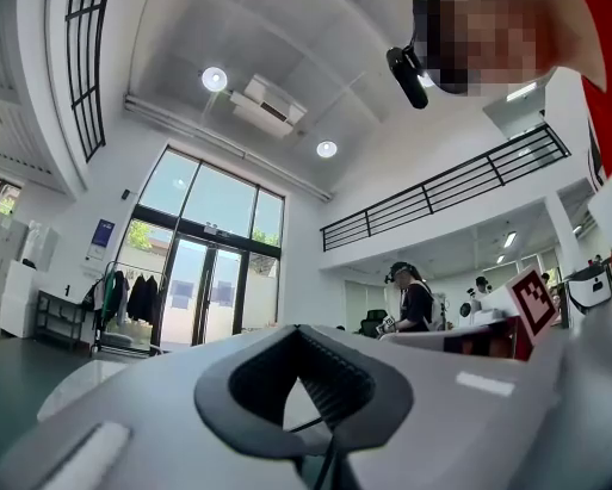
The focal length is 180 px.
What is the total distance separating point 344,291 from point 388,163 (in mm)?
3943

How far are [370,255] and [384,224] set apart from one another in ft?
2.63

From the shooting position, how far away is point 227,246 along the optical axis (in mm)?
3733

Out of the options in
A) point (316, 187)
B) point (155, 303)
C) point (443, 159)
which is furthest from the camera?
point (316, 187)

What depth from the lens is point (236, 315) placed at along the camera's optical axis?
3488mm

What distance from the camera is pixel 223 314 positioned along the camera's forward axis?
131.80 inches

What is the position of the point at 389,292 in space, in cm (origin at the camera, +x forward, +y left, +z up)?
(731.5, -360.3, -207.2)

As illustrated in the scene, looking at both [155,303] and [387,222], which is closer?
[155,303]

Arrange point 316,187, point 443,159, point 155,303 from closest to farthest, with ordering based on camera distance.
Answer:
1. point 155,303
2. point 443,159
3. point 316,187

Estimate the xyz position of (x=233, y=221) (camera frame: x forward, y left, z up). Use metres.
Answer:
(4.027, 1.713, 0.559)

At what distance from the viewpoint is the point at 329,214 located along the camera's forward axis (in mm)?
5417

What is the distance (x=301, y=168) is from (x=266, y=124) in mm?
1982

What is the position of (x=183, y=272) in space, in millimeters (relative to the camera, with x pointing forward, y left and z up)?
(3015, 2339, -542)

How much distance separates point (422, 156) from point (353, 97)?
2245mm

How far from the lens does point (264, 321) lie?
389.0cm

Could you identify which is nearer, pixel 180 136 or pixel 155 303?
pixel 155 303

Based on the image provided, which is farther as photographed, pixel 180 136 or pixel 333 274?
pixel 333 274

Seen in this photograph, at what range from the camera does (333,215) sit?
531.5 cm

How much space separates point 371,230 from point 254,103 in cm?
394.3

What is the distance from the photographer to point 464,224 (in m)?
2.70

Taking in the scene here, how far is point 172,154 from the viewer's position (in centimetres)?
328.2

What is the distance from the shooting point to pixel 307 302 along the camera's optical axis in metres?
4.53

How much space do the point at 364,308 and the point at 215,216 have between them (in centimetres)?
555.1
